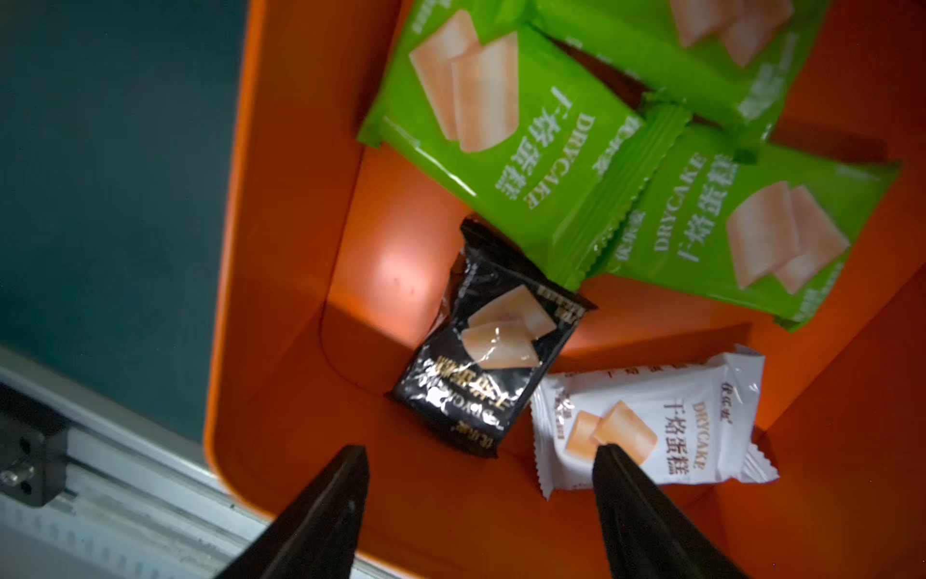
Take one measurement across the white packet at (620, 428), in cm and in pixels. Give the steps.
Physical span ≈ 8.0 cm
Endpoints: (534, 439), (755, 413)
Span in the image = √((755 - 534)² + (439 - 413)²) = 223 px
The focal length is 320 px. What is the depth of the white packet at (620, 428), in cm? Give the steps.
Distance from the camera = focal length × physical span / span in the image = 320 × 8.0 / 223 = 11.5 cm
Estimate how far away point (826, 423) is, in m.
0.113
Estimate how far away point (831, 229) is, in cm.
9.2
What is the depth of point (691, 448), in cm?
12.1
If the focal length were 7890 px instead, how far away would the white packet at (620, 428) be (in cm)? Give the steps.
Distance from the camera = focal length × physical span / span in the image = 7890 × 8.0 / 223 = 283.0 cm
